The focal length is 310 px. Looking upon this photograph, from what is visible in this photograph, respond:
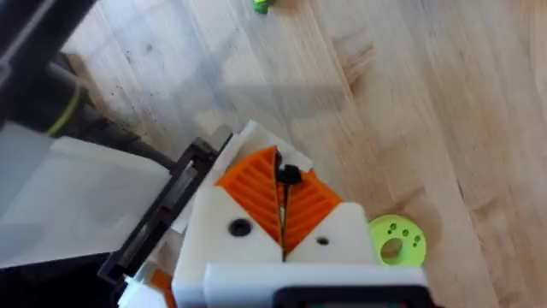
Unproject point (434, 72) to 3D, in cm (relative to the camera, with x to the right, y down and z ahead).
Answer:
(19.6, -9.6, 39.0)

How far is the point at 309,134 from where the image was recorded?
389mm

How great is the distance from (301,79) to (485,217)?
12.40 inches

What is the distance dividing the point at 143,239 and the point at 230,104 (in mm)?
211

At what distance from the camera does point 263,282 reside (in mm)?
105

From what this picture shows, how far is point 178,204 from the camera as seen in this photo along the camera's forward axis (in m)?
0.190

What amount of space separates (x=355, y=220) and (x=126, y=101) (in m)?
0.313

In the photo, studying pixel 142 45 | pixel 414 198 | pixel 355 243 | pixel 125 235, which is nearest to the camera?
pixel 355 243

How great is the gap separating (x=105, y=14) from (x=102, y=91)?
3.32 inches

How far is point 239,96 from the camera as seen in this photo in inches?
14.73

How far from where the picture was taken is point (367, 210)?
1.349 feet

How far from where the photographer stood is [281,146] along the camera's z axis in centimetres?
21.6

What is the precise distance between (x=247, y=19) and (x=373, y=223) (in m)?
0.295

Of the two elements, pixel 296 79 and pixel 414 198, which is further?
pixel 414 198

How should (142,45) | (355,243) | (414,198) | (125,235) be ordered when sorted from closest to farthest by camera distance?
(355,243) → (125,235) → (142,45) → (414,198)

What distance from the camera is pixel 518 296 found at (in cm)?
45.2

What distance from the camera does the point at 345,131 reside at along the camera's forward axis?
39.2 centimetres

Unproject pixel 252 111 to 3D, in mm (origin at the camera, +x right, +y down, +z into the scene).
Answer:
(-30, -46, 378)

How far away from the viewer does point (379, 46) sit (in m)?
0.379

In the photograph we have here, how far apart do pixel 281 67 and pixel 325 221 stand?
25.6 cm

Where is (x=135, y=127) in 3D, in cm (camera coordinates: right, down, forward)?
(-16.8, -2.6, 37.1)

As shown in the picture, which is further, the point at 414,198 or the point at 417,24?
the point at 414,198

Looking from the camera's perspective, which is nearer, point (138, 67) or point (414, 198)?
point (138, 67)
